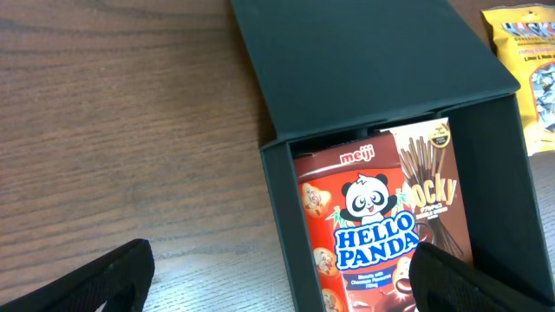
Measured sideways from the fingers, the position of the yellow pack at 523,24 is 28 cm right.
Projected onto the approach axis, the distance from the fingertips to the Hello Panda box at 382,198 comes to 8 cm.
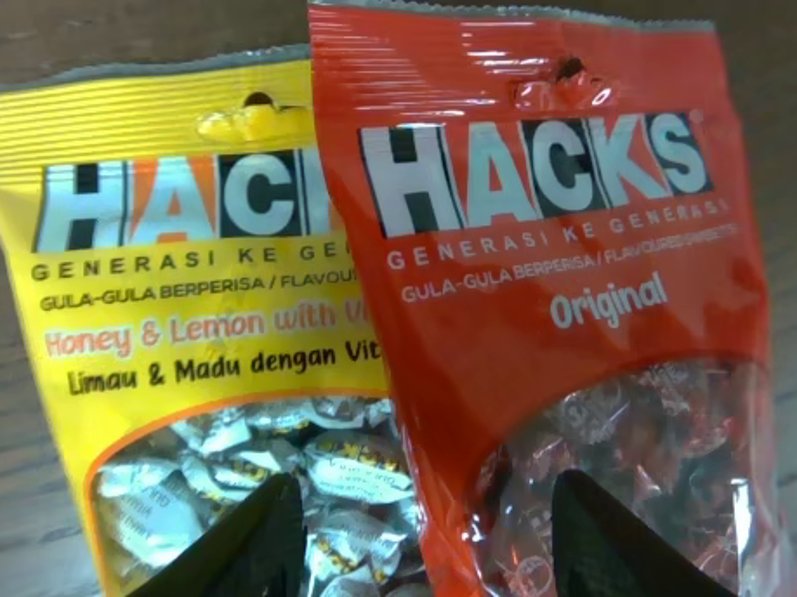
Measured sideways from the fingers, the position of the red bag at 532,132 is 2 cm right.
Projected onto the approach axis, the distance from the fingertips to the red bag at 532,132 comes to 5 cm.
